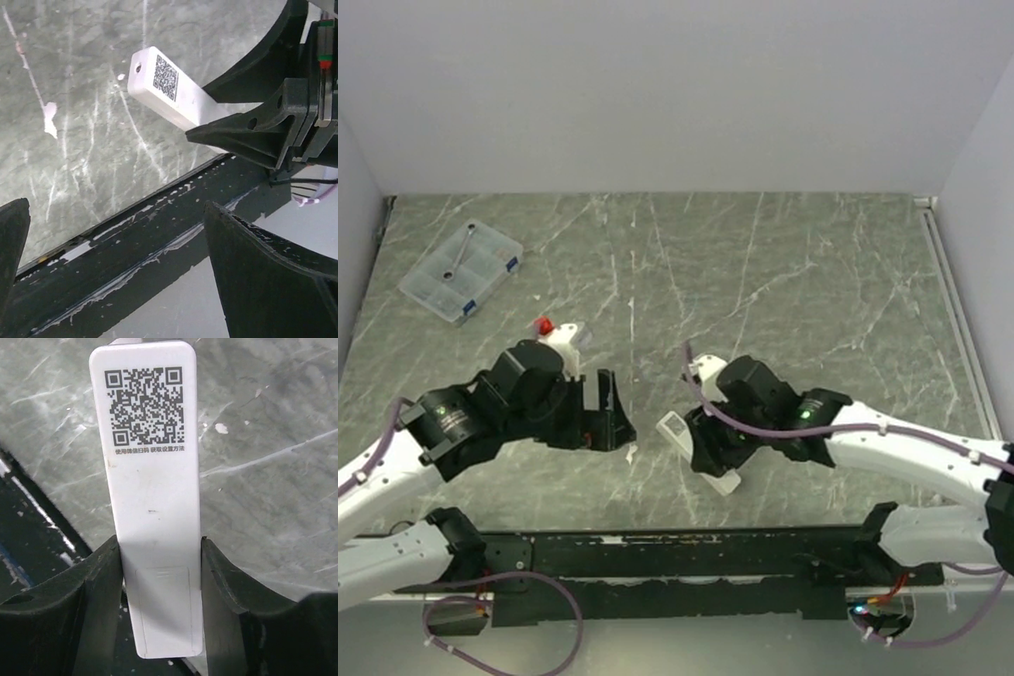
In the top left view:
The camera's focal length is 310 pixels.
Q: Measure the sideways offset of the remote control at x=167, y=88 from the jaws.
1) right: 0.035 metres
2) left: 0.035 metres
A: 1
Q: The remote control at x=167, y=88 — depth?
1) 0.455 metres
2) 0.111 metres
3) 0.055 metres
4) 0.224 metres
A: 4
